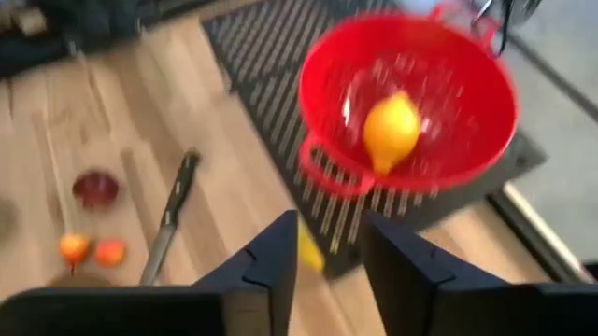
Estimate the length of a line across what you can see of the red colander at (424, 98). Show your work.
Physical size ≈ 15.3 cm
Edge pixels: (300, 105), (515, 93)
Size in pixels = √((515 − 300)² + (105 − 93)²) = 215 px
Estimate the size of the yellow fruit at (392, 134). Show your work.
Physical size ≈ 5.0 cm
Edge pixels: (377, 102), (404, 158)
Size in pixels = √((404 − 377)² + (158 − 102)²) = 62 px
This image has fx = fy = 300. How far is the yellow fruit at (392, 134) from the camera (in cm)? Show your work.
Depth = focal length × physical size ÷ size in pixels = 300 × 5.0 ÷ 62 = 24.2 cm
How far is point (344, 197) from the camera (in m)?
0.255
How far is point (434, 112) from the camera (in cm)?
25.2
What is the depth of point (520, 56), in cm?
160.2
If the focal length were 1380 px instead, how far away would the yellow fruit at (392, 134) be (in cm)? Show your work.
Depth = focal length × physical size ÷ size in pixels = 1380 × 5.0 ÷ 62 = 111.3 cm
